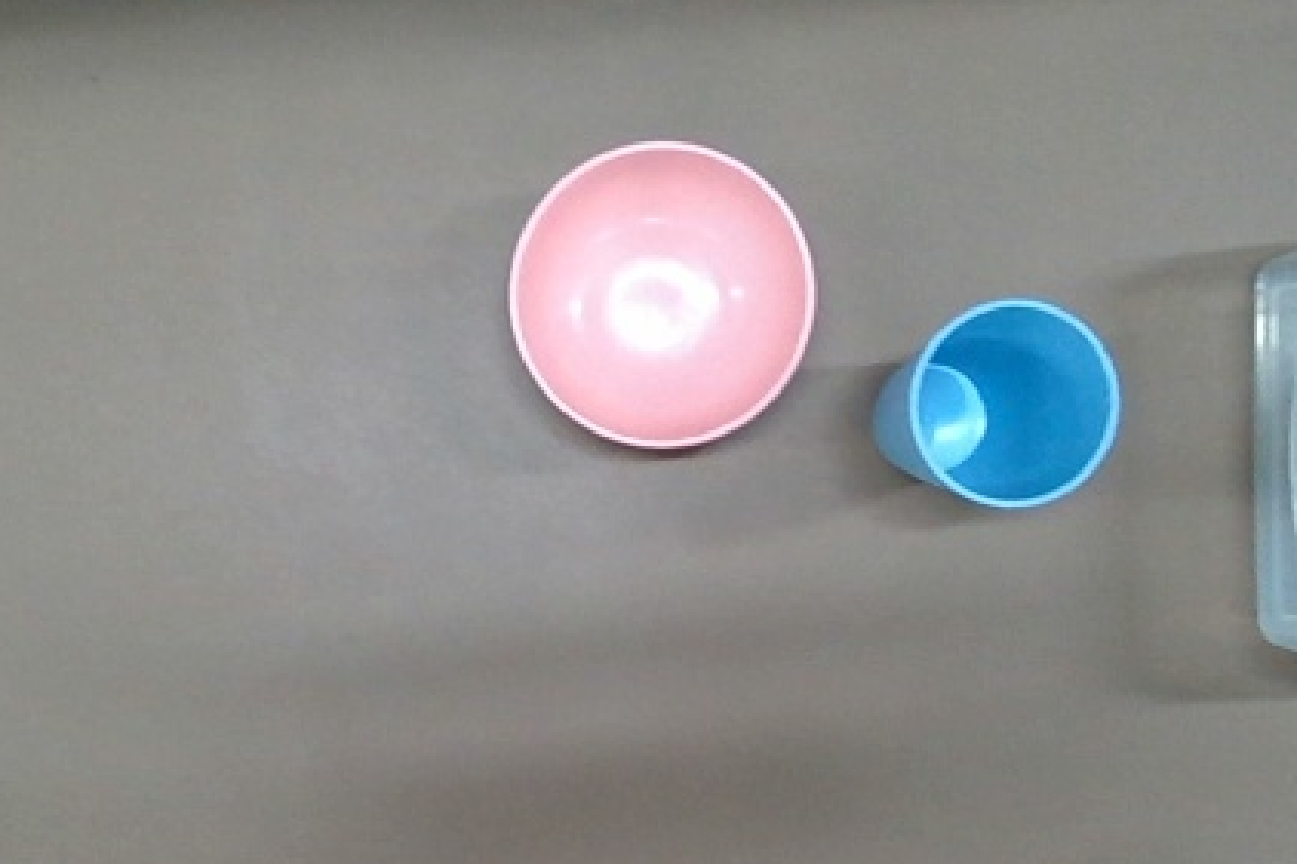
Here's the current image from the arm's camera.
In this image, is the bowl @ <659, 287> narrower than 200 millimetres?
Yes
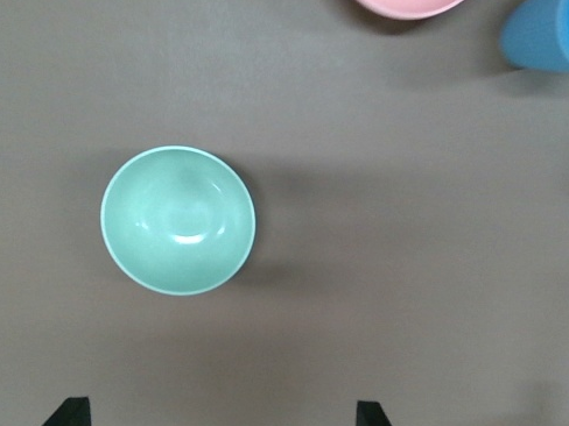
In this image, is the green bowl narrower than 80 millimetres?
No
